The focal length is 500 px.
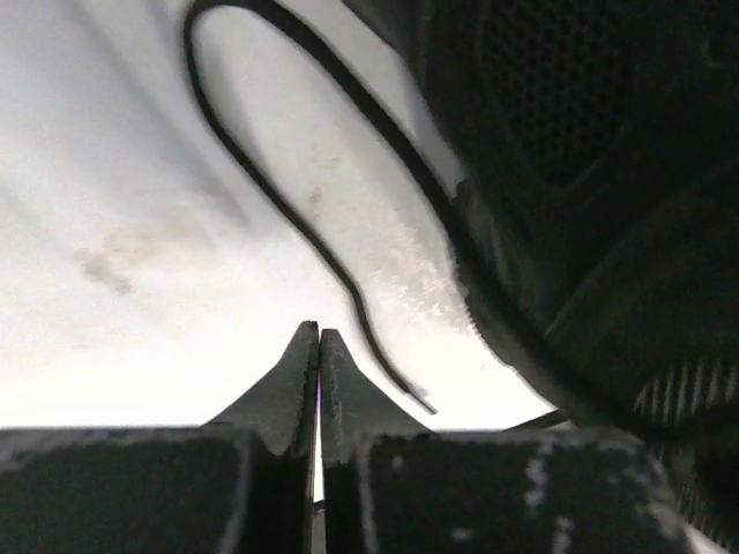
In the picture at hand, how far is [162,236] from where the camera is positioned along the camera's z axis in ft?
0.49

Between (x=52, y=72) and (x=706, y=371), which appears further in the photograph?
(x=52, y=72)

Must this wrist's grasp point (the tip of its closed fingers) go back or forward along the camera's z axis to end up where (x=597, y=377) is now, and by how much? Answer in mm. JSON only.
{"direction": "back", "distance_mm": 57}

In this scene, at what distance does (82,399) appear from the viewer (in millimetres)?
182

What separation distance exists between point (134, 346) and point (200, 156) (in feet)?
0.26

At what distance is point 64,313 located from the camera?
0.519 feet

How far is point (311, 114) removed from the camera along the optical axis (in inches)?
5.43

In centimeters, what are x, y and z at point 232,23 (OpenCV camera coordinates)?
(-3.4, -6.3, 12.1)

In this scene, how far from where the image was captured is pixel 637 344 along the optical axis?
81mm

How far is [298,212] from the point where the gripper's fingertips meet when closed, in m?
0.04

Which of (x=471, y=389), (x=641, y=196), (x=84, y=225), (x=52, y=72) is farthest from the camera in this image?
(x=471, y=389)

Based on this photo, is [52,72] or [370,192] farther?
[370,192]

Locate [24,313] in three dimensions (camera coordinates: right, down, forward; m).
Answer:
(-0.115, 0.012, 0.155)

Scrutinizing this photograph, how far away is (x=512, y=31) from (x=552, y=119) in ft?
0.04

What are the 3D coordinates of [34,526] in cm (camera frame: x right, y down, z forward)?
(-2.1, 1.6, 2.9)

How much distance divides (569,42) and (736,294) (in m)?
0.04

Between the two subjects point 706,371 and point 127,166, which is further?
point 127,166

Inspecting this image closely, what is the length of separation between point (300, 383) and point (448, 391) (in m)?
0.14

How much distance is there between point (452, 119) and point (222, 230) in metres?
0.10

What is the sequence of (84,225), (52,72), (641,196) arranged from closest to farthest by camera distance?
1. (641,196)
2. (52,72)
3. (84,225)

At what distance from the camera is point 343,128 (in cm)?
14.2

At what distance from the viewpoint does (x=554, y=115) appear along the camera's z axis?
2.62 inches

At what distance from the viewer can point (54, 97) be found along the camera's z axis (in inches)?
4.76

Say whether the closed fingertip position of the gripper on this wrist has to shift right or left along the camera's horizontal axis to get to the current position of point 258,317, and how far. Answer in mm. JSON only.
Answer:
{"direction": "left", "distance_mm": 25}

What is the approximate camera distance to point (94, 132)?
0.420ft

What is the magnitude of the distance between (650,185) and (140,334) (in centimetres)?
16.0

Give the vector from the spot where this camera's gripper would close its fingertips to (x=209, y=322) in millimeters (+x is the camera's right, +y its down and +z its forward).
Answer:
(-42, -2, 24)
